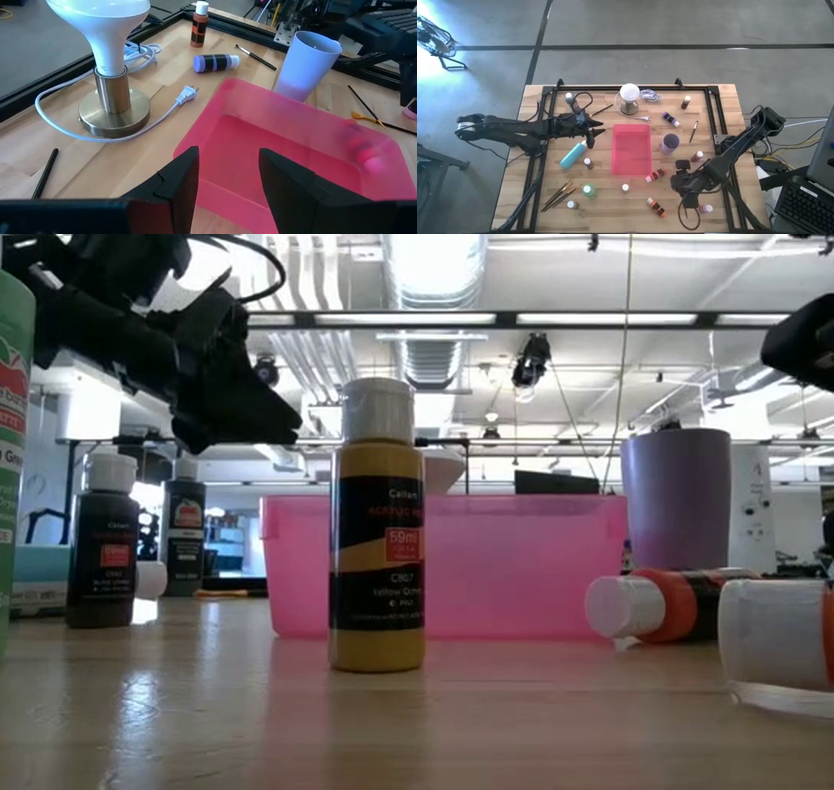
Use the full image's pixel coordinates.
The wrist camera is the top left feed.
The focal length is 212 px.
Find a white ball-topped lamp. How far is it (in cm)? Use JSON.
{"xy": [107, 65], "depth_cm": 24.7}
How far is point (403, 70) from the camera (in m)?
0.341
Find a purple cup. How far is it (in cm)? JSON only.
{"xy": [306, 65], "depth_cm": 33.5}
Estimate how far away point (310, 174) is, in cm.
7.4
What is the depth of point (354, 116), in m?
0.427
